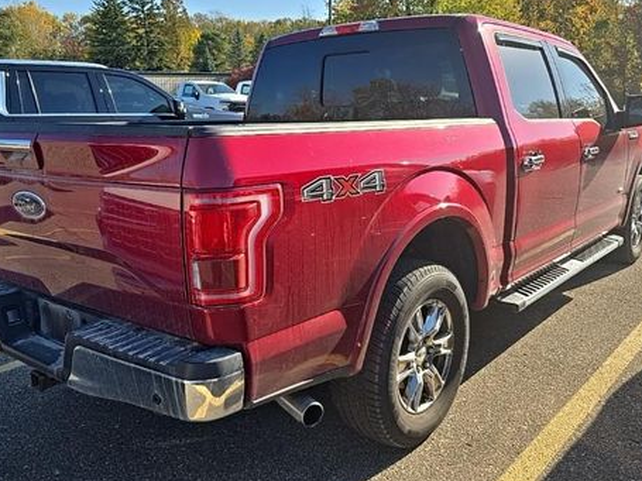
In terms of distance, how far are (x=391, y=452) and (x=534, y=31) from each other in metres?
2.88

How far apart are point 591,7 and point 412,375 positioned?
38902 millimetres

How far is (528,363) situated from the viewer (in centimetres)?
381

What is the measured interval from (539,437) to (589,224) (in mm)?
2127

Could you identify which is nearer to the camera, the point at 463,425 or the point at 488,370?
the point at 463,425

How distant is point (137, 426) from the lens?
3161 millimetres

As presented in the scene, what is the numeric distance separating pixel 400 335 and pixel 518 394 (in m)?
1.16

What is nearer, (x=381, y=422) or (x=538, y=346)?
(x=381, y=422)

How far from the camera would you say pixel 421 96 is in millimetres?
3594

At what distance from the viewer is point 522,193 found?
3479mm

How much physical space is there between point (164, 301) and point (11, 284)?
1118 millimetres

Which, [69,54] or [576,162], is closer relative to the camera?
[576,162]

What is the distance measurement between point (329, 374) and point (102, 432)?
4.47 ft

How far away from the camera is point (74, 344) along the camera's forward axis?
2.28 meters

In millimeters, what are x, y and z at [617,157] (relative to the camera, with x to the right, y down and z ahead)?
(2337, -657, 4945)

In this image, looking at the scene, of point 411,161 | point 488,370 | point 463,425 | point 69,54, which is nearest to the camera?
point 411,161

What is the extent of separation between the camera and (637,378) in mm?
3560

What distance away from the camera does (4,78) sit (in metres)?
6.69

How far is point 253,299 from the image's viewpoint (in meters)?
2.08

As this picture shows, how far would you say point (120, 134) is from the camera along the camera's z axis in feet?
7.07

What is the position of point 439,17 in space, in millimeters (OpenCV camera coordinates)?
(669, -1259, 3526)

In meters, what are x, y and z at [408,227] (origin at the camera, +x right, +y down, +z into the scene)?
(0.36, -0.05, 2.62)

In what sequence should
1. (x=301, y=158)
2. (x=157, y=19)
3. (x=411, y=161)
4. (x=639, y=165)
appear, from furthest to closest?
(x=157, y=19) > (x=639, y=165) > (x=411, y=161) > (x=301, y=158)
